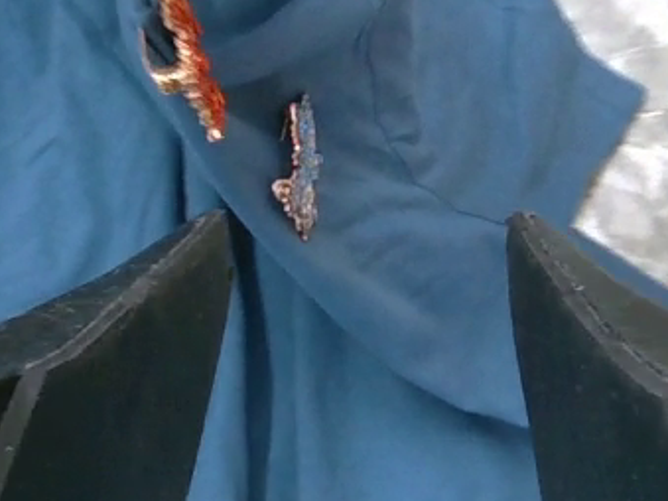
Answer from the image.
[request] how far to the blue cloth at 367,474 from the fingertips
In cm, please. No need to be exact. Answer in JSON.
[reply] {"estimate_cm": 17}
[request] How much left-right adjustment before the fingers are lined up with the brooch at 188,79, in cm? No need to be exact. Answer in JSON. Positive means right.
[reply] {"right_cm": -3}
